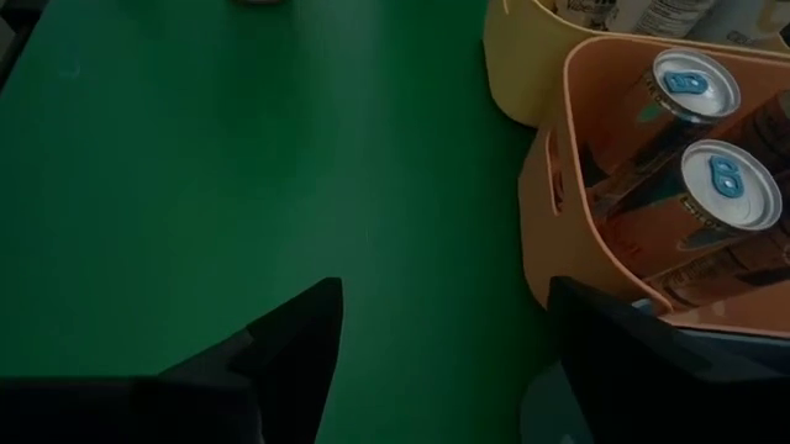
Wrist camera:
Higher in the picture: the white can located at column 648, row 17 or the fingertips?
The white can located at column 648, row 17.

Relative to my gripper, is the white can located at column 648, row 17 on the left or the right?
Right.

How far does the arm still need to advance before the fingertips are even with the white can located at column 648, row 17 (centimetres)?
23 centimetres.

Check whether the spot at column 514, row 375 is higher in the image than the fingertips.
No.

